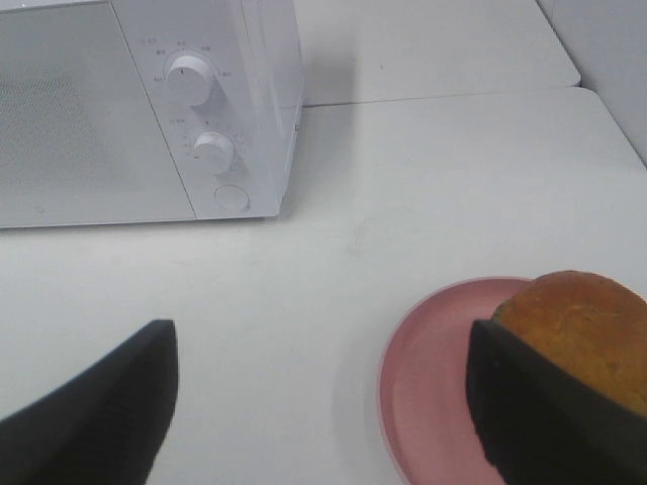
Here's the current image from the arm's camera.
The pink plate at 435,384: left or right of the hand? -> right
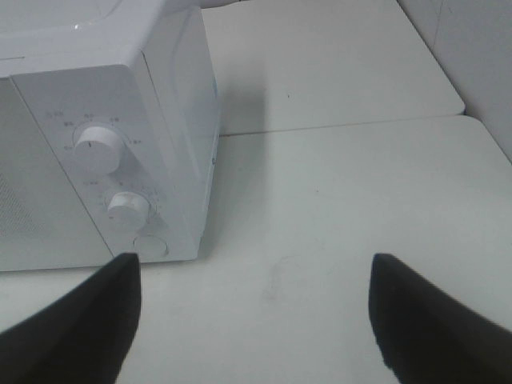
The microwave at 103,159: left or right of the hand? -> left
